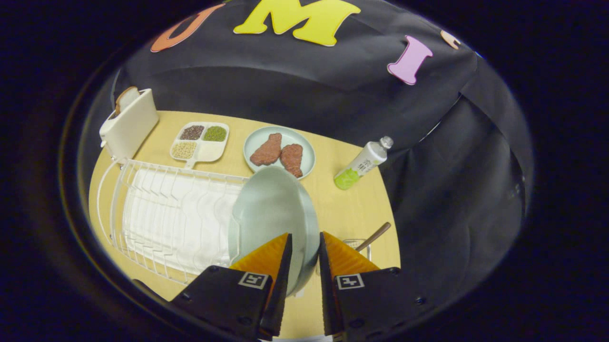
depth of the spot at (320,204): 39 cm
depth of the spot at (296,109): 54 cm
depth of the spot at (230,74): 35 cm
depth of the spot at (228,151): 38 cm
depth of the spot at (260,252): 10 cm
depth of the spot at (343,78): 42 cm
